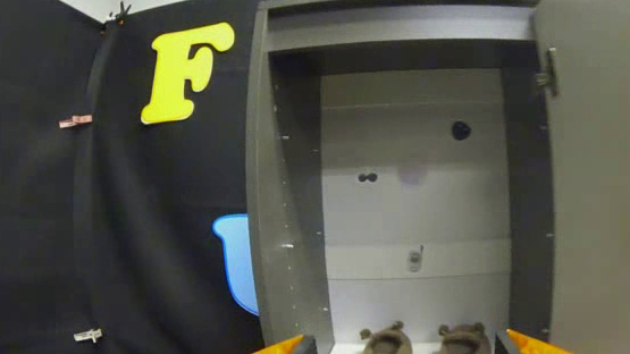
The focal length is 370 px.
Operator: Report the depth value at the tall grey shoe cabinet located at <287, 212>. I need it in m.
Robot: It's roughly 0.520 meters from the lens.
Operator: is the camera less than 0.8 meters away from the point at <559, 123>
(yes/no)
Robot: Yes
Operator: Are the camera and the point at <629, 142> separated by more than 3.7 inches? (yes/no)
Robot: Yes
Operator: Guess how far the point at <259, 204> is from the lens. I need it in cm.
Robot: Its depth is about 43.3 centimeters.
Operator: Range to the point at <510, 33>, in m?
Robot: 0.391 meters or so.
